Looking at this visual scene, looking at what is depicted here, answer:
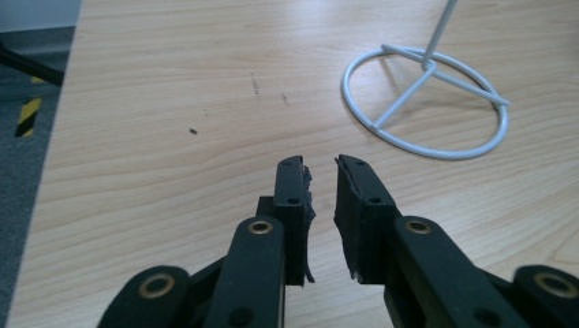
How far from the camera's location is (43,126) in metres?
1.111

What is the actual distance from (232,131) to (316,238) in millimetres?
100

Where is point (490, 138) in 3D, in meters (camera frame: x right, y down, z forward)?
(0.157, -0.020, 0.229)

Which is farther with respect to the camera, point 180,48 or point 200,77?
point 180,48

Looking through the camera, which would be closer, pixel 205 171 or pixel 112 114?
pixel 205 171

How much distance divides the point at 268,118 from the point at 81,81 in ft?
0.527

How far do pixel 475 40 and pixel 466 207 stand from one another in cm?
22.6

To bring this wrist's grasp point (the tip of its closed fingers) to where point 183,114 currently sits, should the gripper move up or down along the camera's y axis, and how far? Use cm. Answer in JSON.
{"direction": "up", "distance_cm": 4.6}

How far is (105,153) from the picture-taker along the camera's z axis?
20.1cm

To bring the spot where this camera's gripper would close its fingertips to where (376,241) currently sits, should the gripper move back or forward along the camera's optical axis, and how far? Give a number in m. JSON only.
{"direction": "back", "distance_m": 0.035}

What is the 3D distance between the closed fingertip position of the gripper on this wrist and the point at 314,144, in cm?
10.5

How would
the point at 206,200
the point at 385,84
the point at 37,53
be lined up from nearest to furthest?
the point at 206,200 → the point at 385,84 → the point at 37,53

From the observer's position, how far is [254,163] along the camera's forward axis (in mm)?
202

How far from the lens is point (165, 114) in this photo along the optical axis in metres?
0.226

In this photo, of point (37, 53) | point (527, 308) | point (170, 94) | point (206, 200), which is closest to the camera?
point (527, 308)

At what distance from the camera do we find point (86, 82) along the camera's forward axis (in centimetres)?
24.3

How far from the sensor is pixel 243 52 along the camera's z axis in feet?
0.921

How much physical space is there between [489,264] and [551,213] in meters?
0.065

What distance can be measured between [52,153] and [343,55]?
0.250 meters

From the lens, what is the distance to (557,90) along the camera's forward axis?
27.2 centimetres

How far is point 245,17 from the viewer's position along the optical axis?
322 mm

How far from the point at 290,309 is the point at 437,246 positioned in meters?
0.106

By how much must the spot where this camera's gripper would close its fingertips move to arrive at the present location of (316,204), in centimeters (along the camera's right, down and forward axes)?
(0.7, 1.7, 7.2)

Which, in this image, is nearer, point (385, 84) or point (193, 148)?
point (193, 148)

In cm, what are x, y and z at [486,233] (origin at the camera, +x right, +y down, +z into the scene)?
(12.0, 4.2, 18.0)

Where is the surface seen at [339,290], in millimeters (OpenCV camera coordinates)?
(26, 66, 155)

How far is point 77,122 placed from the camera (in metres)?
0.216
